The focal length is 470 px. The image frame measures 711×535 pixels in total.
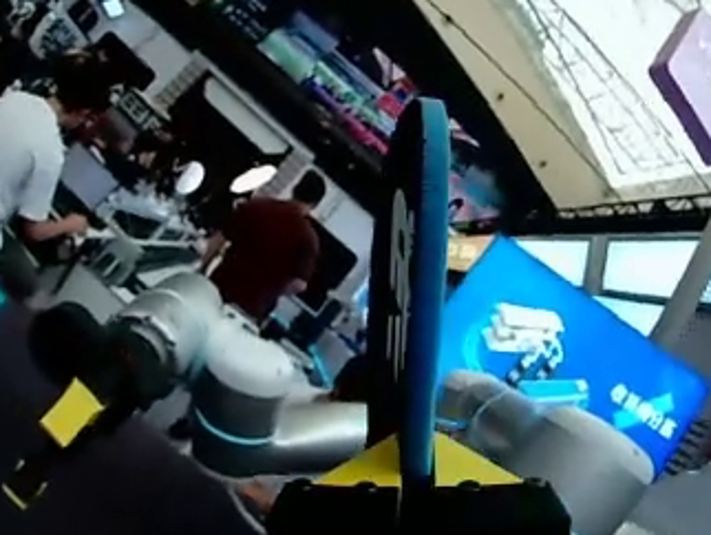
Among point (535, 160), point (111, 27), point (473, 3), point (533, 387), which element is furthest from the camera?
point (111, 27)

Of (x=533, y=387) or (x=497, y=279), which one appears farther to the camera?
(x=497, y=279)

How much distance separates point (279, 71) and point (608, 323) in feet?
22.30

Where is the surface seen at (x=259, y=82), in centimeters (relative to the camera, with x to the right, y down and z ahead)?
(-163.8, -296.4, 711.0)

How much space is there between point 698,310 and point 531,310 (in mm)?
1764

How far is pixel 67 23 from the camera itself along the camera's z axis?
576.4 cm

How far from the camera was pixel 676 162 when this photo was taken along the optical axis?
450.5 centimetres

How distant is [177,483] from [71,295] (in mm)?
1884

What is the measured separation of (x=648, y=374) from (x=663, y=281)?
169.4 cm

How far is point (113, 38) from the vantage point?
668.9cm

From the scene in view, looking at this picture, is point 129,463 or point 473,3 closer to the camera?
point 129,463

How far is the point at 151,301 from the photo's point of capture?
458 mm

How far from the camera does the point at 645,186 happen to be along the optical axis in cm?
493.2

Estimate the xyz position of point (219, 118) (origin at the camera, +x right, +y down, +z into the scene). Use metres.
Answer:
(-2.283, -2.398, 7.185)

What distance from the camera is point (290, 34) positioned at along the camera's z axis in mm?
6828

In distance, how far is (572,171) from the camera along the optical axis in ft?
20.12

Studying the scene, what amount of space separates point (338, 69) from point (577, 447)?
7415 mm

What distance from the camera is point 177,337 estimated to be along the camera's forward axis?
1.453 ft

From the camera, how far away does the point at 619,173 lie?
216.61 inches

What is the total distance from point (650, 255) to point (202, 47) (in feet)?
23.31

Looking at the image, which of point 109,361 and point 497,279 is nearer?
point 109,361

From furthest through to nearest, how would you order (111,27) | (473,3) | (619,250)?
(111,27) > (473,3) > (619,250)

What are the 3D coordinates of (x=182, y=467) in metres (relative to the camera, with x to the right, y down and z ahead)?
(-0.387, 0.427, 0.900)
